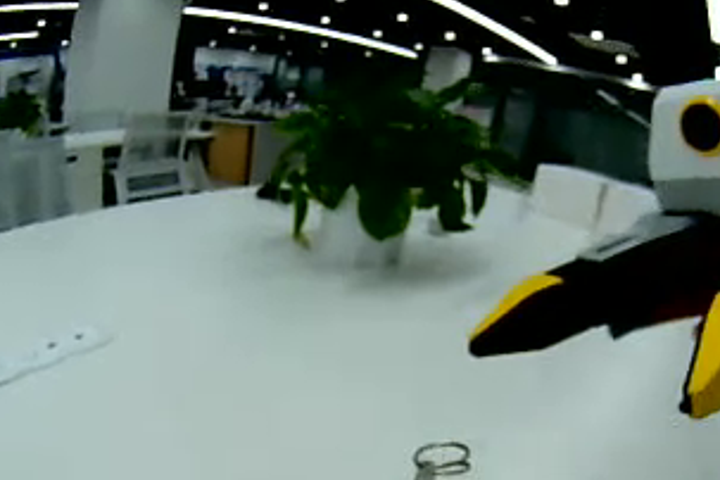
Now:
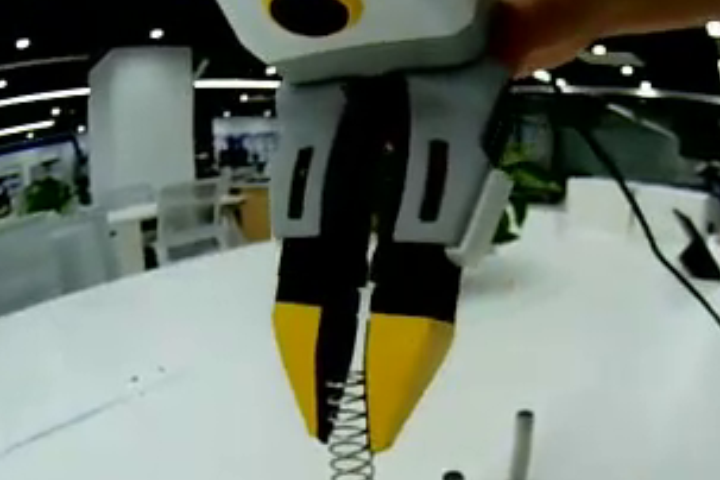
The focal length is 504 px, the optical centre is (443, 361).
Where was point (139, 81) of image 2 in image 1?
[128, 2]
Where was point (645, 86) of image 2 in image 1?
[636, 78]
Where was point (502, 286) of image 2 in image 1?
[440, 275]
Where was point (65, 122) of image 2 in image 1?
[49, 34]
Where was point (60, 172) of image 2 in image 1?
[36, 85]
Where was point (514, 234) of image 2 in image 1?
[468, 224]
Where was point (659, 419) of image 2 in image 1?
[582, 462]
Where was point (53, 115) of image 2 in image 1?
[38, 26]
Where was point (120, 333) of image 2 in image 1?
[49, 284]
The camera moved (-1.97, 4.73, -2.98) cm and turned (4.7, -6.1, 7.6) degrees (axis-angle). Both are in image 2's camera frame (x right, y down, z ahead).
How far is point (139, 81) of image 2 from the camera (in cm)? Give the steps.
Match in image 1: (128, 2)
Lens distortion: too large to triangulate
Depth by eye ~ 417.6 cm
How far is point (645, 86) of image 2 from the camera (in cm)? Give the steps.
Match in image 1: (636, 78)
Lens distortion: too large to triangulate
Depth by eye ~ 513.1 cm
